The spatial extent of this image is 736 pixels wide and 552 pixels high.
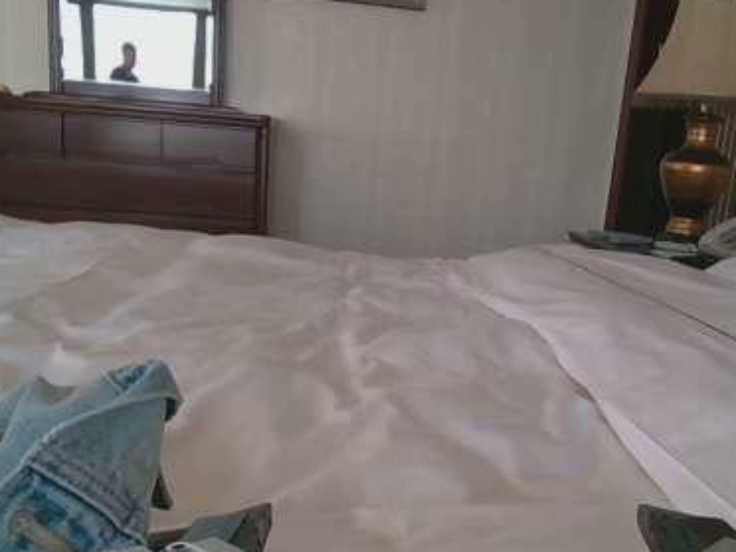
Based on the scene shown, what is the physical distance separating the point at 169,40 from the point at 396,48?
0.969m

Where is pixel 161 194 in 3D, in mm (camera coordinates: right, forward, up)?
(-793, 3089, 308)

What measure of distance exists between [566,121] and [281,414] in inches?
126.75

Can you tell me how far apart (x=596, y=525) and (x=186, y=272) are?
88.2 centimetres

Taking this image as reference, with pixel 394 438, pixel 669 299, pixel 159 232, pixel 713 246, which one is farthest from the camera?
pixel 713 246

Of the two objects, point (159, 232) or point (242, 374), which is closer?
point (242, 374)

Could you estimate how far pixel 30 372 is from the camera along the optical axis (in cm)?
70.3

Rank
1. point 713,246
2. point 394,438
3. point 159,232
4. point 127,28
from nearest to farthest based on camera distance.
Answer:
point 394,438, point 159,232, point 713,246, point 127,28

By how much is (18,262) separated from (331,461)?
783 mm

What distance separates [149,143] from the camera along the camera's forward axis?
10.023ft

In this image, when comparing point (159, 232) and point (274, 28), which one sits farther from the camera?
point (274, 28)

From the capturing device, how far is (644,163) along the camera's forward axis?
3489 mm

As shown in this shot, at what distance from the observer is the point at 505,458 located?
60.6 cm

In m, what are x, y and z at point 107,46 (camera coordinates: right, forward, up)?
(-1.085, 3.411, 0.957)

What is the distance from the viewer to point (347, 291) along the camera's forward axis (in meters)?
1.243

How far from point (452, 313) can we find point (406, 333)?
18.6cm

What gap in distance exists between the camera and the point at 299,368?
0.769 m

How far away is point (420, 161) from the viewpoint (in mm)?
3591

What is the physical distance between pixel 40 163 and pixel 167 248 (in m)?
1.879

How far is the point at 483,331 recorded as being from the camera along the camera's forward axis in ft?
3.083

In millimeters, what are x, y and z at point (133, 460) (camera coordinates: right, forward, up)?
(-98, 325, -77)

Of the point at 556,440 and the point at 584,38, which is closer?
the point at 556,440

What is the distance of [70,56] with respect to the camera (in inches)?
133.88
